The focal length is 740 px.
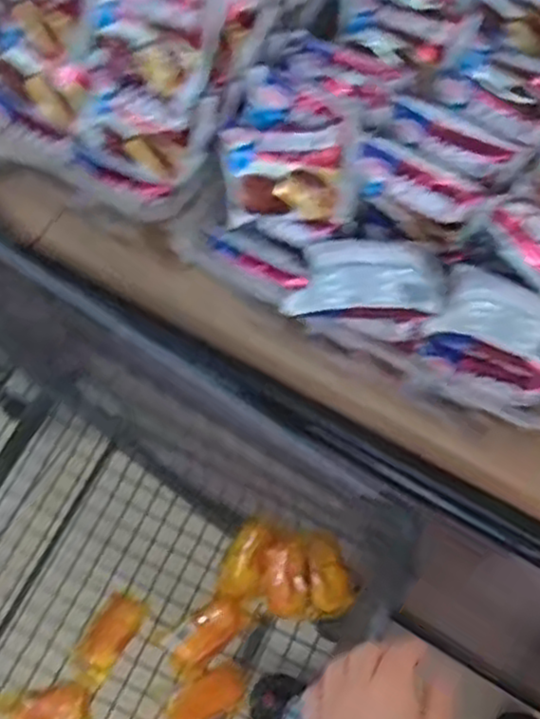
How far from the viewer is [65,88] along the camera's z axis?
22.28 inches

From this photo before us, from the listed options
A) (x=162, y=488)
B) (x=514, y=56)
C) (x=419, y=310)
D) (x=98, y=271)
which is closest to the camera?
(x=419, y=310)

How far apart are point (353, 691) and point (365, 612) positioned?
792mm

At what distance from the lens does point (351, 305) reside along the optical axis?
49.6 cm

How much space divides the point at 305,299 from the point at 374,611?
0.812 m

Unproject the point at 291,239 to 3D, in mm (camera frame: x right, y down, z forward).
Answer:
(16, -88, 553)

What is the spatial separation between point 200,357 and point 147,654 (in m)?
0.366

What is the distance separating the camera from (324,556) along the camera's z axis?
79.7 centimetres

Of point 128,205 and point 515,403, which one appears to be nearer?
point 515,403

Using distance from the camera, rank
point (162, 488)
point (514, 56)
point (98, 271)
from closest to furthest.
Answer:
point (514, 56) → point (98, 271) → point (162, 488)

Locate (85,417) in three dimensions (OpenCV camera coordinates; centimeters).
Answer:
(-22.8, 7.3, 93.1)

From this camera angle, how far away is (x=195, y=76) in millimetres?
517

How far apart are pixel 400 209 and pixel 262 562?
17.31 inches

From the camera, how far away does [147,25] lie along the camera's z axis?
1.663 feet

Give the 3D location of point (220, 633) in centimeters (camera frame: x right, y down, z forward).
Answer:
(-5.3, 29.2, 78.1)

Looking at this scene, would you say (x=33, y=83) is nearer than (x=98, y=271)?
Yes

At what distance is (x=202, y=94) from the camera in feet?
1.725

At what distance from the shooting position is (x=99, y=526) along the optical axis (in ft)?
2.898

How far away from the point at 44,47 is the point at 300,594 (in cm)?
56.0

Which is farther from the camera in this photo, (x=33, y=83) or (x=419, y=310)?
(x=33, y=83)

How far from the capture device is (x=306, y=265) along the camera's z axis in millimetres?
537

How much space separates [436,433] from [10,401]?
0.548 metres

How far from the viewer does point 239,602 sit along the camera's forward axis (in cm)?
79.5
